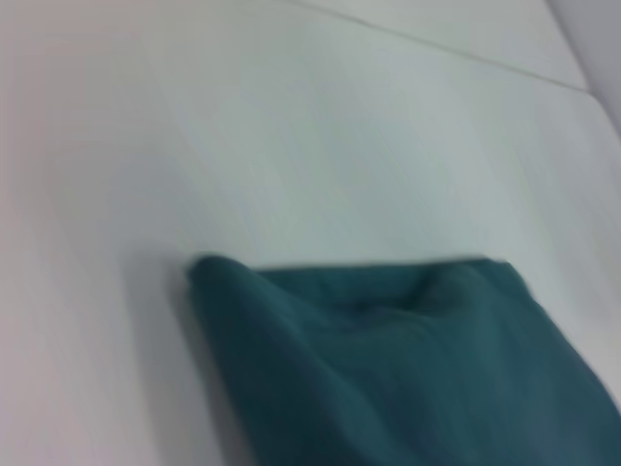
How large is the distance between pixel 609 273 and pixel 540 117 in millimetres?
169

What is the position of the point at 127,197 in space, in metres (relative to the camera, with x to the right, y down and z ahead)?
(-0.078, -0.015, 0.263)

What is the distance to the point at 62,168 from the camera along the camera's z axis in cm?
25.0

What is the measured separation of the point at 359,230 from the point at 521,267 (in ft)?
0.56

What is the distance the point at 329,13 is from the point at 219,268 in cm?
25.4

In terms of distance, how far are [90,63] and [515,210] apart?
348mm

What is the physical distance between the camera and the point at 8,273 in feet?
0.71

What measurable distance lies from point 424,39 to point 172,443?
16.46 inches

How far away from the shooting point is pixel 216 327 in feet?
0.85

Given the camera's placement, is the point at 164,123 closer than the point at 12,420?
No

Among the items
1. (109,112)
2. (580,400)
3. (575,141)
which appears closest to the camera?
(109,112)

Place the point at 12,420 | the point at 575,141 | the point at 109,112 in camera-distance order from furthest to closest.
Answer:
the point at 575,141
the point at 109,112
the point at 12,420

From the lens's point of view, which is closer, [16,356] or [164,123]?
[16,356]

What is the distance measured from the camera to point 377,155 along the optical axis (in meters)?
0.41

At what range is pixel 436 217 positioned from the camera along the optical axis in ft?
1.38

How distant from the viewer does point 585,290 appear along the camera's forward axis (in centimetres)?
52.1

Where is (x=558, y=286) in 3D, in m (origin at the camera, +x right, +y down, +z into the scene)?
(0.193, 0.042, 0.493)

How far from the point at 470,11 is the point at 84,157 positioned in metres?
0.49

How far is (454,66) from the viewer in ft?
1.80

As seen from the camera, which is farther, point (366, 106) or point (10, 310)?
point (366, 106)

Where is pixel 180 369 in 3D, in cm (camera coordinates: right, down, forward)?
(-5.1, 5.4, 24.4)

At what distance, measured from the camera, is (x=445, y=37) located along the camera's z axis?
1.854 feet

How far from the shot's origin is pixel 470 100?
0.54m
